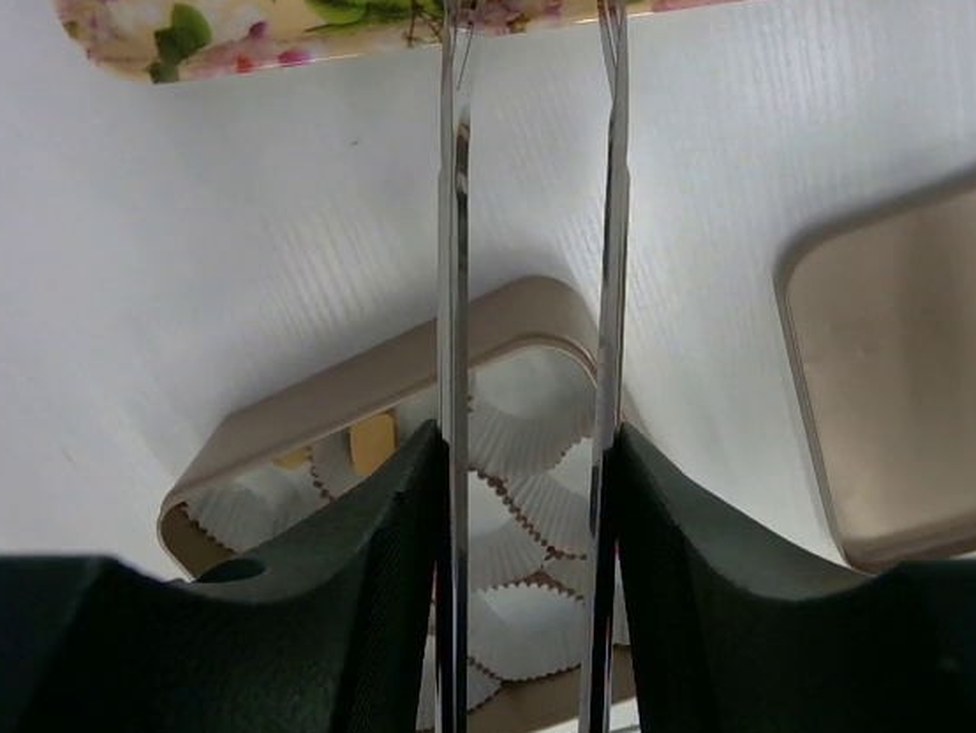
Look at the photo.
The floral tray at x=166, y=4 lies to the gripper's left.
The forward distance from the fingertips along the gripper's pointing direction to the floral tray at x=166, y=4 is 16.0 cm.
